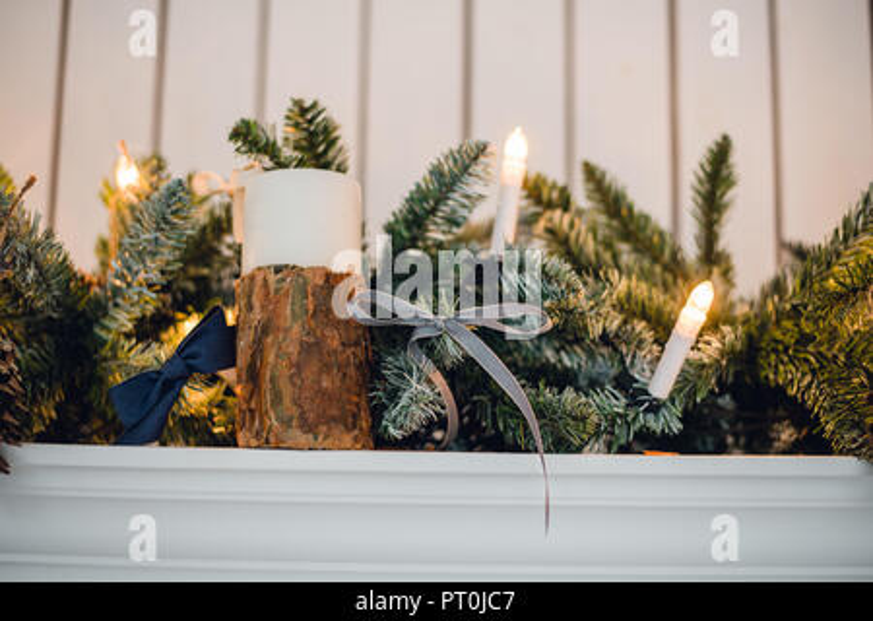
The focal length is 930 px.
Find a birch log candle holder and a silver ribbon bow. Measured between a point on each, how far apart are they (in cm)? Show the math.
Birch log candle holder: pixel (299, 315), depth ≈ 68.1 cm
Silver ribbon bow: pixel (466, 344), depth ≈ 67.2 cm
Offset across the image ≈ 12.3 cm
Depth offset = 68.1 - 67.2 = 0.9 cm
Straight-line distance = √(offset across the image² + depth offset²) = √(12.3² + 0.9²) = 12.3 cm
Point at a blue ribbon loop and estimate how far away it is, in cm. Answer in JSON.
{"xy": [171, 379], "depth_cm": 69.5}
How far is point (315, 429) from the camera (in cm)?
66.6
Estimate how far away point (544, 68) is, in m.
1.041
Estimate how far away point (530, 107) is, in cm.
103.3
